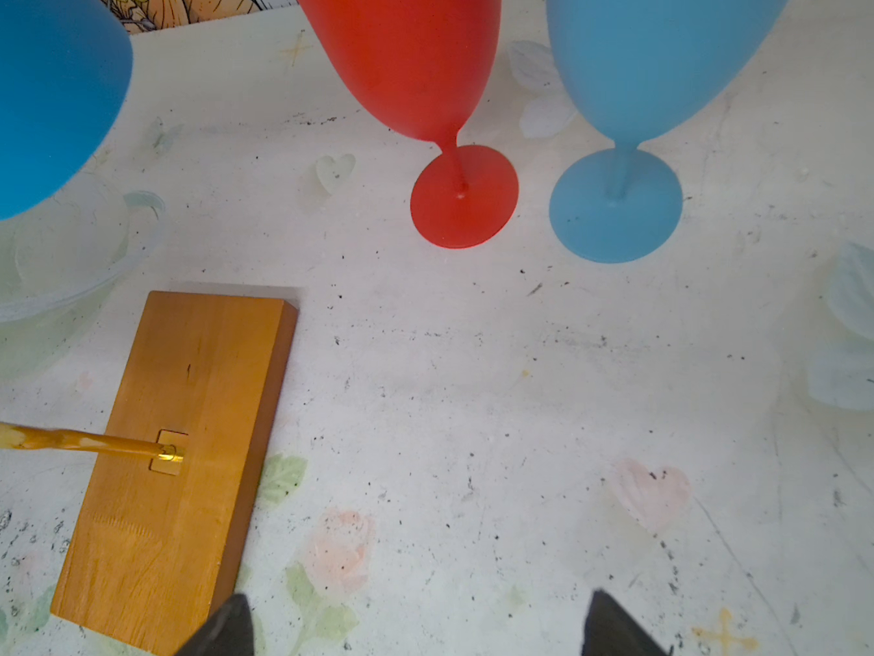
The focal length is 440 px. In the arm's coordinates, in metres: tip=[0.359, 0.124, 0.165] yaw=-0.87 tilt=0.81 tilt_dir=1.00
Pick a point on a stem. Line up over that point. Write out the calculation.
Stem: at (622, 181)
Spot straight below the gripper: (496, 552)
Offset right in the picture ~ 0.085 m
Offset up in the picture ~ 0.190 m
Picture right, in the arm's axes = (cos(yaw), sin(yaw)) = (cos(-0.87), sin(-0.87)) = (0.645, -0.764)
Picture up, in the arm's axes = (-sin(yaw), cos(yaw)) = (0.764, 0.645)
Move = offset right * picture right + offset up * picture up = 0.085 * (0.645, -0.764) + 0.190 * (0.764, 0.645) = (0.200, 0.058) m
Target = tip + move = (0.359, 0.124) + (0.200, 0.058) = (0.559, 0.182) m
Length of the move = sqrt(0.200**2 + 0.058**2) = 0.208 m
Already lined up (within 0.02 m)? 0.208 >= 0.02, so no
